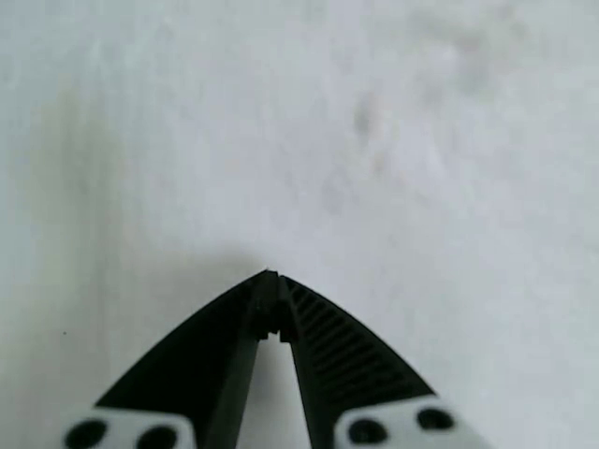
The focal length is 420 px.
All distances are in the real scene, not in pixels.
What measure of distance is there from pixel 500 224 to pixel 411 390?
7.3 cm

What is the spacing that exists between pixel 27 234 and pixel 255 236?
9.1cm

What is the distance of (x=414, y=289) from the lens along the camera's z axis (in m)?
0.136

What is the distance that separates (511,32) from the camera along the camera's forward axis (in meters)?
0.142

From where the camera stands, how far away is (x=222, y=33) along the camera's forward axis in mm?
160

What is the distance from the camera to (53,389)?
0.154m

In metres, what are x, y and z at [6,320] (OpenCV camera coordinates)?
(-0.112, 0.037, 0.161)

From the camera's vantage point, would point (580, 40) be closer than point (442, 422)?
No

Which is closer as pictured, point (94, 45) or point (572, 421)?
point (572, 421)

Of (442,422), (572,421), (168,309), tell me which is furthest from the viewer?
(168,309)

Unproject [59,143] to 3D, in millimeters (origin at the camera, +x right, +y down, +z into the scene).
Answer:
(-94, -32, 167)

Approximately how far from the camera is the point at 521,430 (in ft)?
0.412

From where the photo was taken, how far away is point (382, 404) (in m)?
0.081

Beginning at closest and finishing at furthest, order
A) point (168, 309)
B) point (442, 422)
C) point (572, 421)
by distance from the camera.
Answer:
point (442, 422)
point (572, 421)
point (168, 309)

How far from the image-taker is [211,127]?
0.512ft

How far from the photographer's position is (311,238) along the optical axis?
5.68 inches

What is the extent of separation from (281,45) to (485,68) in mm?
71

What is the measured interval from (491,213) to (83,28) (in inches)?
6.72

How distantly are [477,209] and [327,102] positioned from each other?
0.205 ft

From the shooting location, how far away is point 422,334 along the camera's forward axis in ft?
0.440

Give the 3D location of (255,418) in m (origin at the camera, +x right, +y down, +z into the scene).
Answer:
(-0.015, 0.064, 0.140)

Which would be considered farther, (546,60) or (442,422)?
(546,60)

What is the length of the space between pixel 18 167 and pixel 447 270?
0.548 feet
